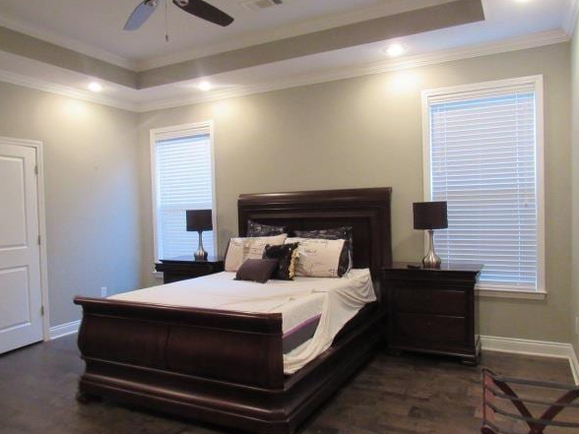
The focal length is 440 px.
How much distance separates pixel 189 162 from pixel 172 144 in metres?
0.38

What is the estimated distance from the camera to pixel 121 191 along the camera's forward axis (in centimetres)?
569

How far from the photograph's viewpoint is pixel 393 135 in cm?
441

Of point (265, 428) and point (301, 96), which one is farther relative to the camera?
point (301, 96)

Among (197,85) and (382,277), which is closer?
(382,277)

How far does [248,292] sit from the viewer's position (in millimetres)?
3419

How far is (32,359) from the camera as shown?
13.5 ft

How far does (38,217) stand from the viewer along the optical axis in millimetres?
4671

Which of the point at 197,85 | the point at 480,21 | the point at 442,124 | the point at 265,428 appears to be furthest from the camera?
the point at 197,85

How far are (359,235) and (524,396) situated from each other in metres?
1.99

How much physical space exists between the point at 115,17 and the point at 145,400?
3291 mm

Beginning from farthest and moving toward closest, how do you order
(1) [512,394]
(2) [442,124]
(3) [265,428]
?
(2) [442,124] → (3) [265,428] → (1) [512,394]

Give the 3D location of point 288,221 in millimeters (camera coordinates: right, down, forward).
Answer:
(-16, 55, 4805)

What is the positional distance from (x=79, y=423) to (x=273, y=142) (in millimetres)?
3346

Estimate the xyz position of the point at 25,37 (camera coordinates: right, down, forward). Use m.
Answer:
(-2.43, -1.64, 4.06)

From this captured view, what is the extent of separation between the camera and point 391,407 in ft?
9.59

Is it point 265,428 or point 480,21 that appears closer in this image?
point 265,428

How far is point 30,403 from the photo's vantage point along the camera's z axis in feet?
10.4

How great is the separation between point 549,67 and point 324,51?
197 centimetres

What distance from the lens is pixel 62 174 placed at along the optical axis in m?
4.94

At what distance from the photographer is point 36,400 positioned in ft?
10.5

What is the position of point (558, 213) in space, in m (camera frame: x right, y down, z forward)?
(2.32, -0.03, 3.78)

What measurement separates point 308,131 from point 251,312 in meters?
2.73
